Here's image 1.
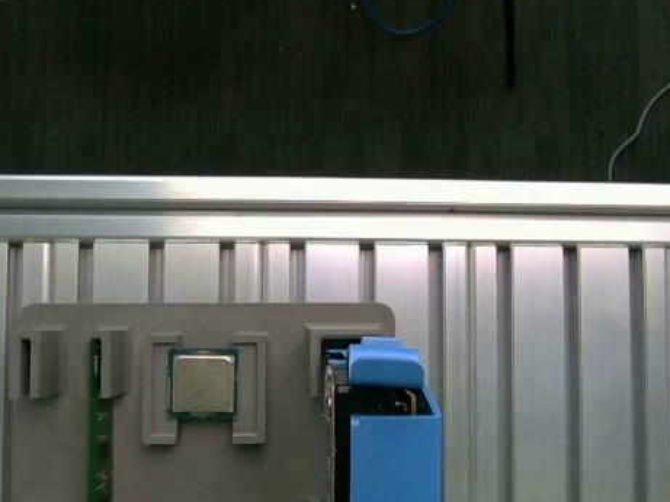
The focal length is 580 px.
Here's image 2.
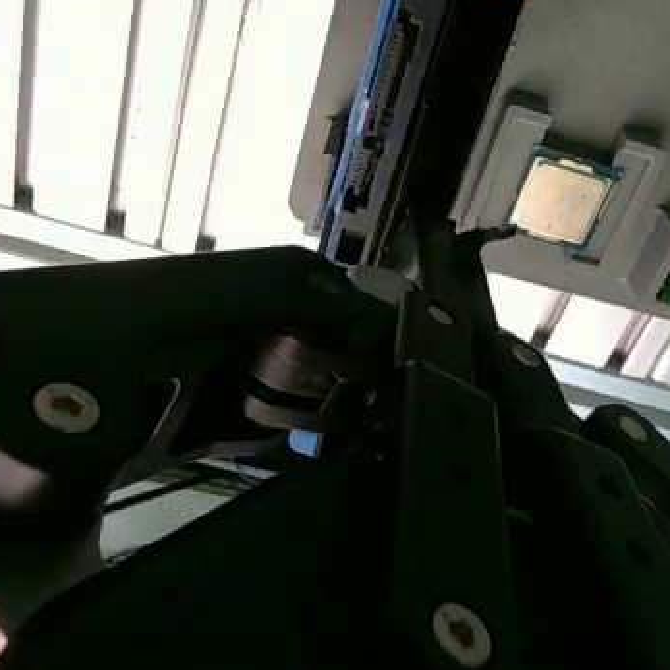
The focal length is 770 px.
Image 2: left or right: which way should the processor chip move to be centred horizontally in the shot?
left

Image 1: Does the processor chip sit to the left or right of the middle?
left

